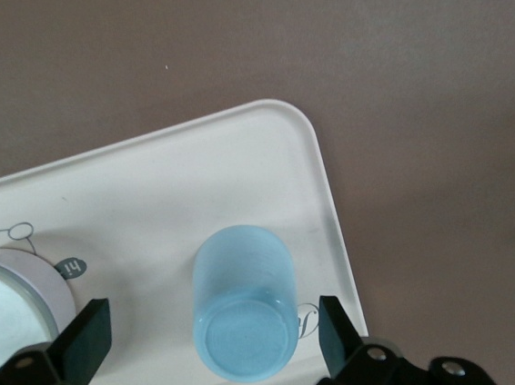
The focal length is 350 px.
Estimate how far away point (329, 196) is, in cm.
25.5
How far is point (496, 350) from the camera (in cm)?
27.5
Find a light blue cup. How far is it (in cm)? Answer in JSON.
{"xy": [245, 314], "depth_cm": 16.7}
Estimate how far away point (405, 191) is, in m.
0.260
